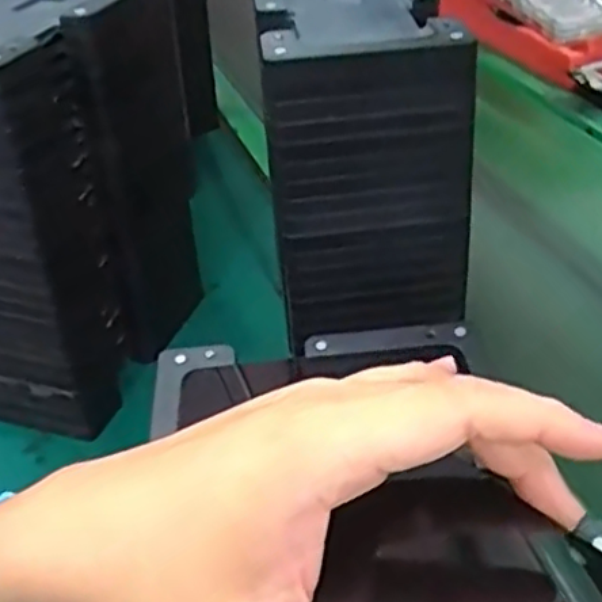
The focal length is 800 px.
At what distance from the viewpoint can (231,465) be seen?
22.7cm

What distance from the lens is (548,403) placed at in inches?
8.77

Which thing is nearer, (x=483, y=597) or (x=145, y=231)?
(x=483, y=597)

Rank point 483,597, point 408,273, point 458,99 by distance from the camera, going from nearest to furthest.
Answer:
point 483,597, point 458,99, point 408,273

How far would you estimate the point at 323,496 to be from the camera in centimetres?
21.8

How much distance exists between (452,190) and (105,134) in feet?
0.77

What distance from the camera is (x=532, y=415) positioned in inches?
8.68

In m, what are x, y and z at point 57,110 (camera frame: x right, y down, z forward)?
(-0.148, -0.116, 0.492)

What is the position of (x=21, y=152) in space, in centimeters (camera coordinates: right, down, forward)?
(-15.4, -8.2, 44.7)

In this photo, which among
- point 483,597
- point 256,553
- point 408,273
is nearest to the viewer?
point 256,553

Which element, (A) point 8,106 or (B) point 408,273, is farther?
(B) point 408,273

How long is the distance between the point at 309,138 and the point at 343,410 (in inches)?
9.67

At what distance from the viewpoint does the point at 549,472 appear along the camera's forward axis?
0.817 feet

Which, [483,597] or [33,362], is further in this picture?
[33,362]

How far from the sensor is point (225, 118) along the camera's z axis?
106.1cm

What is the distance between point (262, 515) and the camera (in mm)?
218

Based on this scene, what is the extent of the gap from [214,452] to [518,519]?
109 millimetres

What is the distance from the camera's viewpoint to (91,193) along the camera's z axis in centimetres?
55.3

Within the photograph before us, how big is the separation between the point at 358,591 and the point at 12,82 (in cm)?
31.8

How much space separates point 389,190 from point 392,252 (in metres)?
0.04

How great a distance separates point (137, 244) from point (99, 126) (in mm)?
121

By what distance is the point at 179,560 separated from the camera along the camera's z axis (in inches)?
8.73

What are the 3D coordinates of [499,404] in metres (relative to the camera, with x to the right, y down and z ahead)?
(0.054, 0.028, 0.219)
